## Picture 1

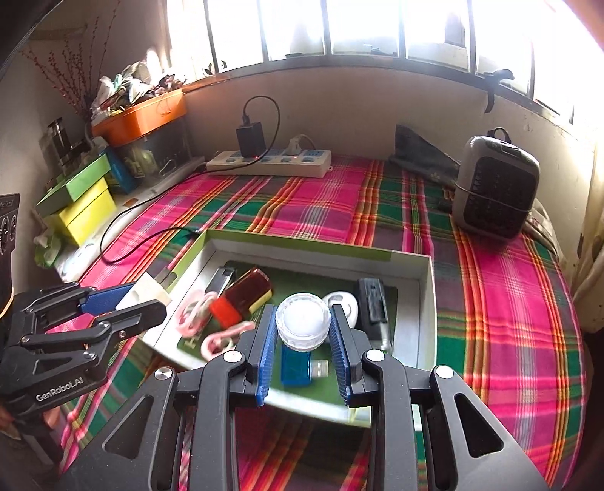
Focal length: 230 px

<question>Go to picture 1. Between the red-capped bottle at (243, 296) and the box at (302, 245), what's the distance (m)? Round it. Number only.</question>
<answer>0.08</answer>
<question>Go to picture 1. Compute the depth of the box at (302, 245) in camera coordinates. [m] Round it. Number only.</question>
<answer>0.23</answer>
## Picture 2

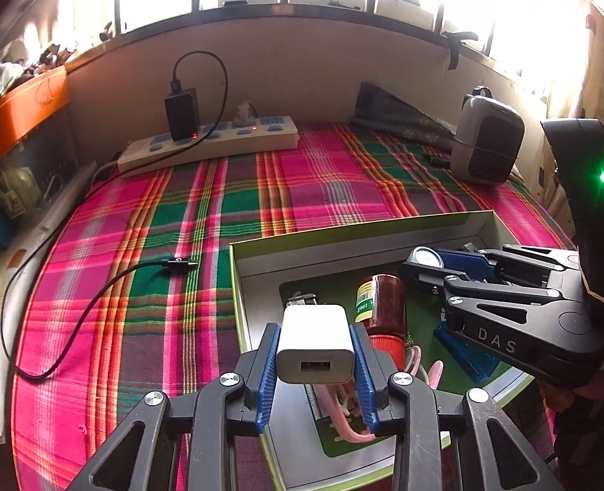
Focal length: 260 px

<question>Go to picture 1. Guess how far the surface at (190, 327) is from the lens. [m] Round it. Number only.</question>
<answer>0.18</answer>
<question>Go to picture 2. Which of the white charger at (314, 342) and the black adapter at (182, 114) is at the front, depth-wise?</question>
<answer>white charger</answer>
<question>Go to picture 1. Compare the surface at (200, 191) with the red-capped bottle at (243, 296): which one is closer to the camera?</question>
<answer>red-capped bottle at (243, 296)</answer>
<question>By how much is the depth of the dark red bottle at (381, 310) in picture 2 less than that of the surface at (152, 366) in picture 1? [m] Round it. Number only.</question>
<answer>0.04</answer>
